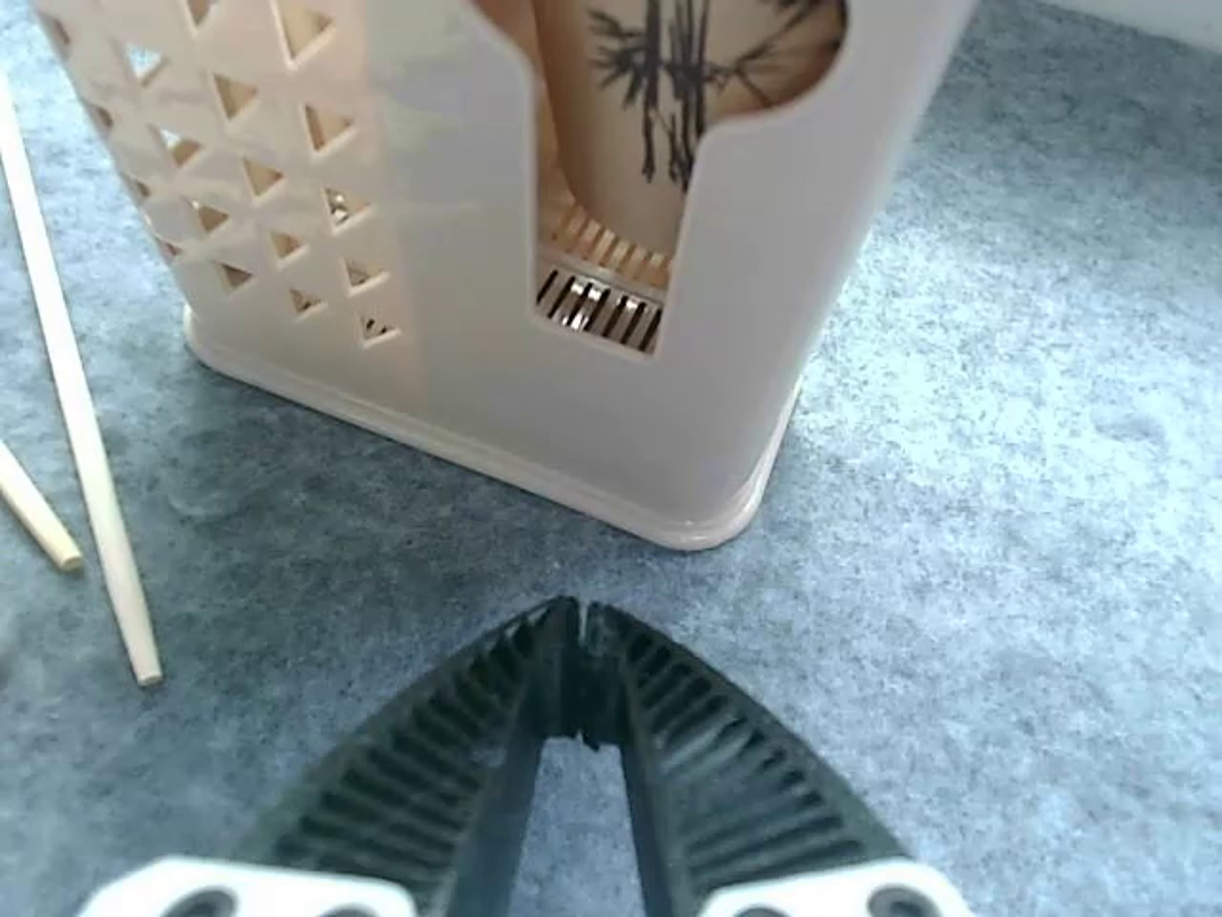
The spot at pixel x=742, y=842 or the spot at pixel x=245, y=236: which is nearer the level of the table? The spot at pixel x=245, y=236 is lower.
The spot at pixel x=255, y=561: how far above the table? It's 0.0 centimetres up.
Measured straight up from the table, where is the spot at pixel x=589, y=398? It's 3.8 centimetres up.
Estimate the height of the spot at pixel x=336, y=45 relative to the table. Its height is 9.6 centimetres.
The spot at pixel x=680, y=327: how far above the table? It's 6.6 centimetres up.
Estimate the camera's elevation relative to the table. The camera is at 16.6 centimetres.
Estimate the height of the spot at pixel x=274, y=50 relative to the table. Its height is 9.1 centimetres.
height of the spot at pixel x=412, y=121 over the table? It's 8.7 centimetres up.
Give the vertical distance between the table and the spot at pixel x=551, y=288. Its height is 6.0 centimetres.
